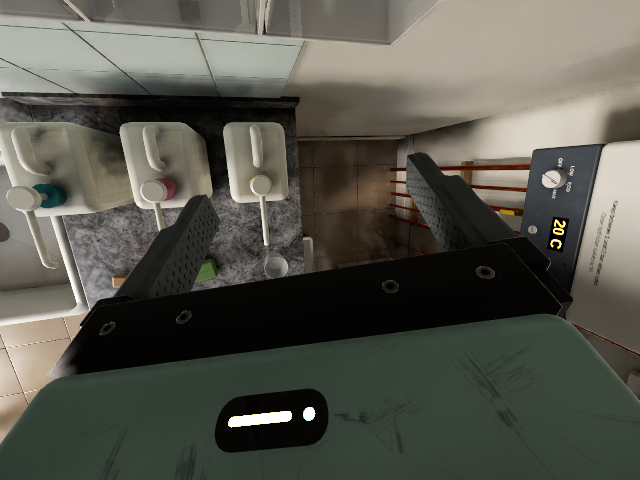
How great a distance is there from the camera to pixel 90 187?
0.512 meters

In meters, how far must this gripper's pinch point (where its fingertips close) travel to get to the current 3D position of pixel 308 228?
1.615

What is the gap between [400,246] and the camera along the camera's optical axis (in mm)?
1881

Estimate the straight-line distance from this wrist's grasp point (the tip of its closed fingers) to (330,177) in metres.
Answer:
1.615

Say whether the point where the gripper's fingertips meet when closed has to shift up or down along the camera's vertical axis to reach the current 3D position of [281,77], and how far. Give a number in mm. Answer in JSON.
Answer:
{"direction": "up", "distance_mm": 302}

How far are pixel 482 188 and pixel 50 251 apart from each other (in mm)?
1632

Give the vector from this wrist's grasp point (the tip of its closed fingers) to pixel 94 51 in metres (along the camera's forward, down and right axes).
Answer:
(0.244, -0.253, -0.329)

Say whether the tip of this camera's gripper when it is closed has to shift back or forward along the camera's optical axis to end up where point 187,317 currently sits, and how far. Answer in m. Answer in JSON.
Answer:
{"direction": "back", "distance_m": 0.085}

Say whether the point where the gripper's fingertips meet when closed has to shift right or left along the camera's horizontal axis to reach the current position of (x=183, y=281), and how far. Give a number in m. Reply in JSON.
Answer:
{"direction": "left", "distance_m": 0.052}

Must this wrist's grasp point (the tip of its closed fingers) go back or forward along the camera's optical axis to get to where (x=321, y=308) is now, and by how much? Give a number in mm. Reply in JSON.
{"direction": "back", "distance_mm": 91}

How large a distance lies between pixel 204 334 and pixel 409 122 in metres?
1.333

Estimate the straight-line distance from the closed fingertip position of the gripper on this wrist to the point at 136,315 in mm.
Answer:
102

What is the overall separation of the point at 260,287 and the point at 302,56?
0.507 m

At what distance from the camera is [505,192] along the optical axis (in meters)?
1.085

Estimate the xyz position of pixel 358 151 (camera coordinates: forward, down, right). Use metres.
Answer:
(1.724, -0.578, 0.251)

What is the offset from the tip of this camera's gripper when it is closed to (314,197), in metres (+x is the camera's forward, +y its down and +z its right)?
(1.575, -0.250, -0.028)

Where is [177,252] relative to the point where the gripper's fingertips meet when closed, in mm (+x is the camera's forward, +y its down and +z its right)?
(-36, 33, -54)

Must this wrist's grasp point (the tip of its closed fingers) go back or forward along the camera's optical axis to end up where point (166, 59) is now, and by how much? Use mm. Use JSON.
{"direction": "forward", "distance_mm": 282}

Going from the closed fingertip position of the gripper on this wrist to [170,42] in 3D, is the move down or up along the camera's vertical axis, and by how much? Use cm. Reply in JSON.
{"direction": "up", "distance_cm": 25.4}

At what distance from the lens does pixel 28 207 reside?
1.410 feet
